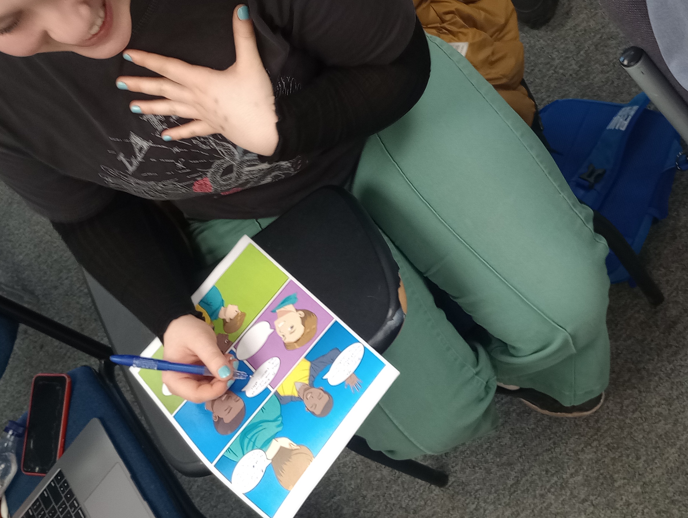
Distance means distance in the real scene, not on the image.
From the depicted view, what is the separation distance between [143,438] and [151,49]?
2.07ft

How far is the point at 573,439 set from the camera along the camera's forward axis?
135 centimetres

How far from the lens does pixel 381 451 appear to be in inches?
45.4

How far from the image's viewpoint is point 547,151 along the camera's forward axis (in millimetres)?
1038

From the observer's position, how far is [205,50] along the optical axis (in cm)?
78

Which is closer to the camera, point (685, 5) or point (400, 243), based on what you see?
point (685, 5)

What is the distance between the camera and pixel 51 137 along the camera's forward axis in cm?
85

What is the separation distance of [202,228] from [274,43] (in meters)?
0.39

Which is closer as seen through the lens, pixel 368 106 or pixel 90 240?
pixel 368 106

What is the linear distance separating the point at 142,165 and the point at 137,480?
50 cm

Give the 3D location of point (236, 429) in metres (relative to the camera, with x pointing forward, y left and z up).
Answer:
(0.88, 0.13, -0.21)

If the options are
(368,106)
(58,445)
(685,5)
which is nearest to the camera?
(685,5)

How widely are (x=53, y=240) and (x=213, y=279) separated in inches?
44.9

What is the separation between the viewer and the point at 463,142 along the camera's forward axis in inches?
38.1

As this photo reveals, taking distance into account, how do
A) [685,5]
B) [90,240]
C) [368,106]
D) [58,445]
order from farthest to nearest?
[58,445], [90,240], [368,106], [685,5]

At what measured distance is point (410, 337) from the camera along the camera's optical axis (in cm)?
100

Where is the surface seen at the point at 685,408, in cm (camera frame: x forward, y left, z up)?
(128, -63, -27)

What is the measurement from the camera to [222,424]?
34.9 inches

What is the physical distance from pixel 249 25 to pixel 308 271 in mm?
307

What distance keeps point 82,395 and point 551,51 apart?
1.20 metres

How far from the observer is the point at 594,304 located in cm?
98

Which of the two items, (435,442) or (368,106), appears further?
(435,442)

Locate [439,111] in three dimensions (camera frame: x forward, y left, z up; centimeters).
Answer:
(98, -13, 20)
